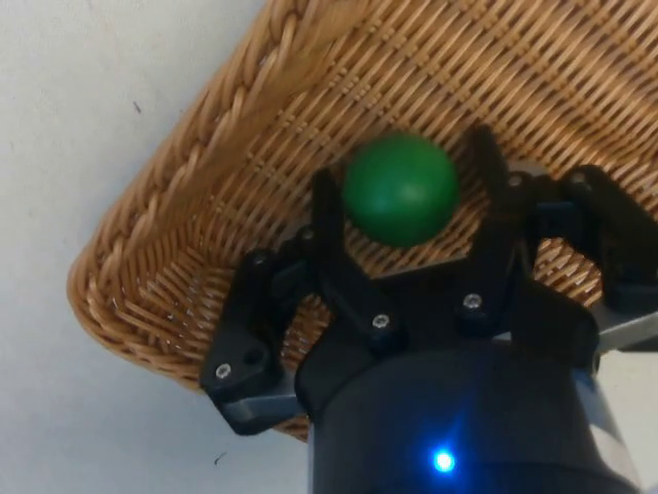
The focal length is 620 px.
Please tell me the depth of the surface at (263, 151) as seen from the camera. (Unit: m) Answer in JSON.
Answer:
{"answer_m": 0.257}
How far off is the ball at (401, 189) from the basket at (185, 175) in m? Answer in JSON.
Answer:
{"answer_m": 0.073}
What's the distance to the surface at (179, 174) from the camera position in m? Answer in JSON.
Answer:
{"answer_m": 0.207}
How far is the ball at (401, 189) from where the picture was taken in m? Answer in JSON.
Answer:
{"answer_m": 0.215}
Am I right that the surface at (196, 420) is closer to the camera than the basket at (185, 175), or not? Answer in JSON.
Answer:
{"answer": false}
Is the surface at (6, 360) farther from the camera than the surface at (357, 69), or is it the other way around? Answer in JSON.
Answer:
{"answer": "surface at (6, 360)"}
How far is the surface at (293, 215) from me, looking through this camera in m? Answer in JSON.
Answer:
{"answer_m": 0.276}
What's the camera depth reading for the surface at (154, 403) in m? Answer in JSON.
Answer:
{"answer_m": 0.376}
